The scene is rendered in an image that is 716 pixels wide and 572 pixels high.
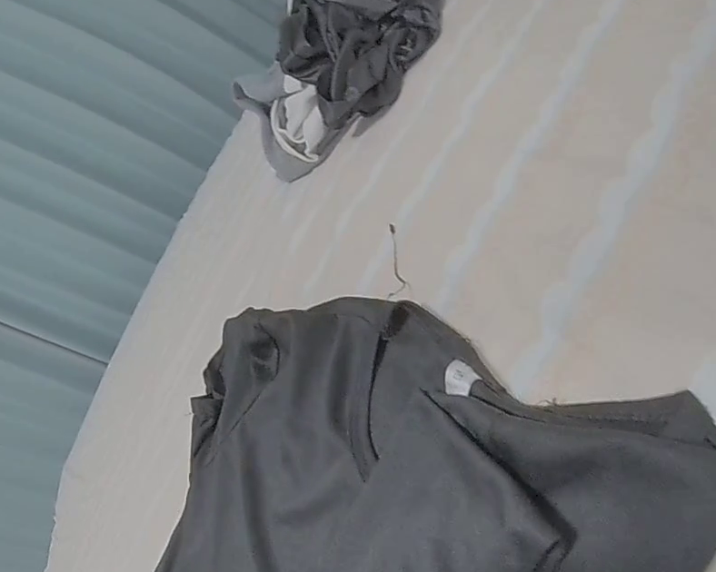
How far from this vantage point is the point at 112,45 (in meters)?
1.419

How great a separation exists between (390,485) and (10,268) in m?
1.747

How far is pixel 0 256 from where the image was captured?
1415 mm

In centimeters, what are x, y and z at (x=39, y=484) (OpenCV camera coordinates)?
(-140.1, 78.5, 165.5)

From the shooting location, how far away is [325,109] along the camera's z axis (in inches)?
17.80

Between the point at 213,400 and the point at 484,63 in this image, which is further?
the point at 213,400

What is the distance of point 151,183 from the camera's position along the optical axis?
5.227 feet

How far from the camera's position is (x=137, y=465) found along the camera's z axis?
0.590 metres

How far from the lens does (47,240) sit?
1.480m

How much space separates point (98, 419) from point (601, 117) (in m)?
1.237

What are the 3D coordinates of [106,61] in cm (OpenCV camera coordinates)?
(-78.6, -77.7, 142.5)

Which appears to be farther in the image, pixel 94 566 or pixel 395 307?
pixel 94 566

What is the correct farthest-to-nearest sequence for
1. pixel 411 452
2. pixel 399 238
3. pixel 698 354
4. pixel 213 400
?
pixel 213 400 > pixel 399 238 > pixel 411 452 > pixel 698 354

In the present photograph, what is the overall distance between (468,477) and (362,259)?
8.11 inches

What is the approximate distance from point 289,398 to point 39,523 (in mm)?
2202

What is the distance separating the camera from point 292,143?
53.6 centimetres

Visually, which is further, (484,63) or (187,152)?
(187,152)

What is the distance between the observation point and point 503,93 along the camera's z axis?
1.046ft

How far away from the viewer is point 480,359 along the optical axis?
8.68 inches

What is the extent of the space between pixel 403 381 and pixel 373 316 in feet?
0.183

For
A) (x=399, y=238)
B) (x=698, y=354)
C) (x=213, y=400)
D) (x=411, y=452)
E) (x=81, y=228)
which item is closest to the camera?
(x=698, y=354)

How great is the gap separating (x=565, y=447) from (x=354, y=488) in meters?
0.114

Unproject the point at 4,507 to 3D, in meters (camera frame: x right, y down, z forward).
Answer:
(-1.593, 0.888, 1.594)
